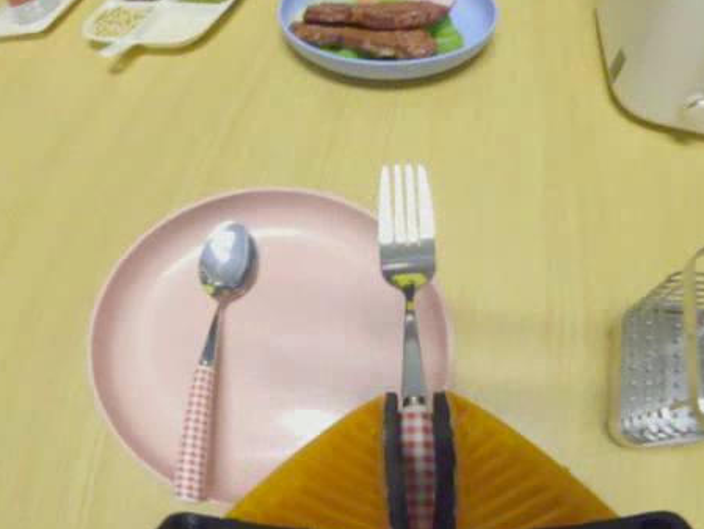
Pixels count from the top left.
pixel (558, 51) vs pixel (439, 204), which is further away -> pixel (558, 51)
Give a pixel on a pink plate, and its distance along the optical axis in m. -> (295, 375), 0.267 metres
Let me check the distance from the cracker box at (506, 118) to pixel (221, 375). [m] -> no cracker box in view
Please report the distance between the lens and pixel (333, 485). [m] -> 0.098
